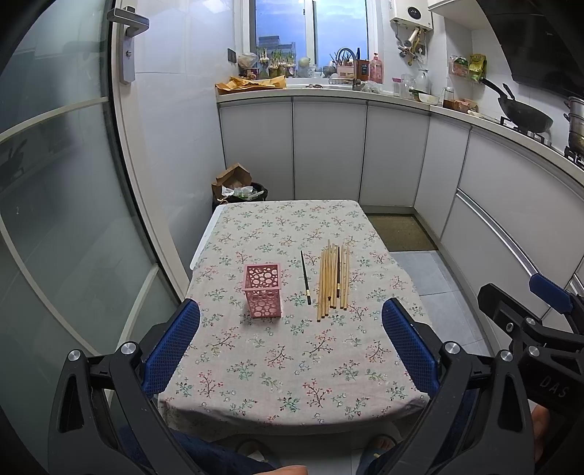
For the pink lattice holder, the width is 2.8 inches.
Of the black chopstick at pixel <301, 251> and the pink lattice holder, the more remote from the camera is the black chopstick.
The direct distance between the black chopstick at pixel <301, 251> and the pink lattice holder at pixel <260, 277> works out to 8.2 inches.
